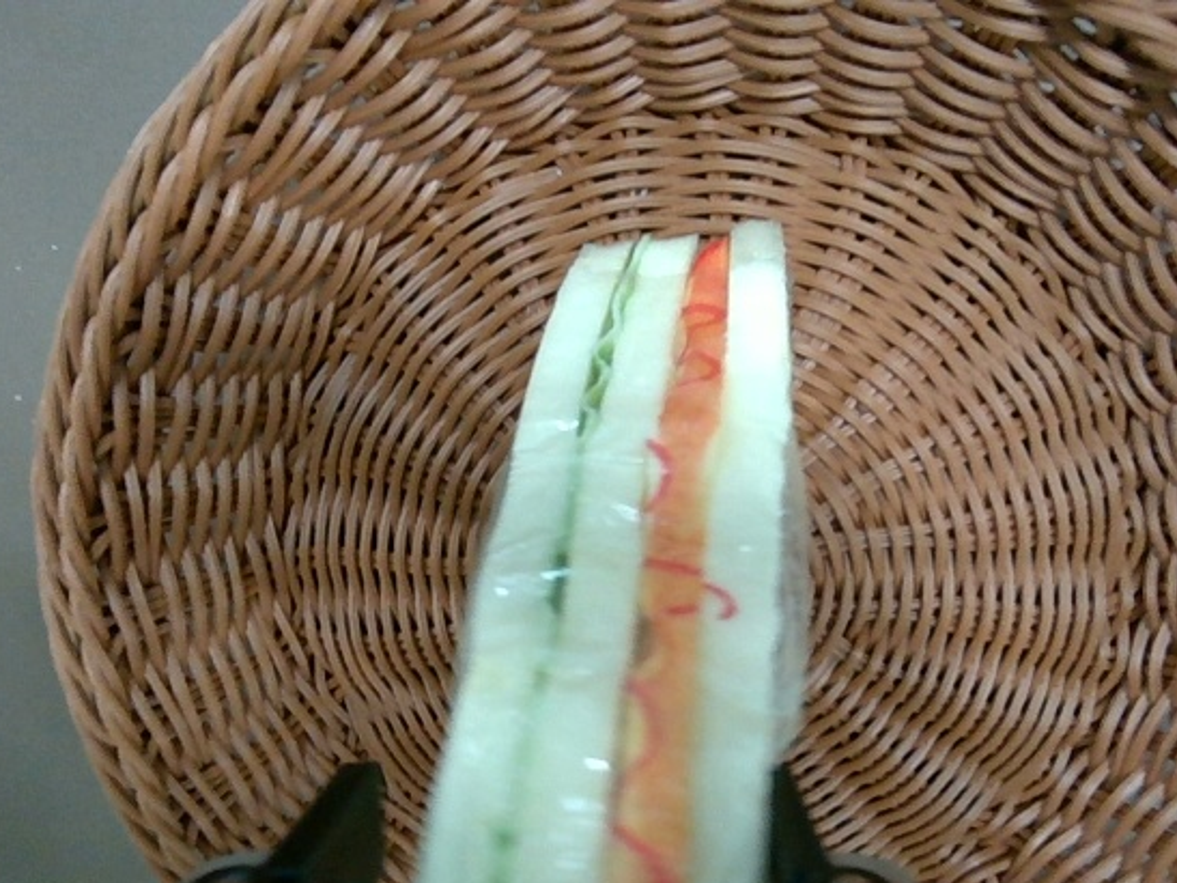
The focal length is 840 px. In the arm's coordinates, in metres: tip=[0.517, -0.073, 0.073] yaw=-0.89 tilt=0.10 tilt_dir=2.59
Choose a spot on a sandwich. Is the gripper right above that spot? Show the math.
Sandwich: pixel (627, 649)
Going straight down, the gripper lands at: (570, 795)
Gap right in the picture ~ 0.014 m
Gap up in the picture ~ 0.040 m
Picture right, in the arm's axes = (cos(yaw), sin(yaw)) = (cos(-0.89), sin(-0.89)) = (0.629, -0.777)
Picture up, in the arm's axes = (-sin(yaw), cos(yaw)) = (0.777, 0.629)
Move = gap right * picture right + gap up * picture up = 0.014 * (0.629, -0.777) + 0.040 * (0.777, 0.629) = (0.040, 0.014) m
New position = tip + move = (0.517, -0.073) + (0.040, 0.014) = (0.557, -0.059) m
Length of the move = sqrt(0.040**2 + 0.014**2) = 0.042 m
Lined up (within 0.02 m)? 0.042 >= 0.02, so no
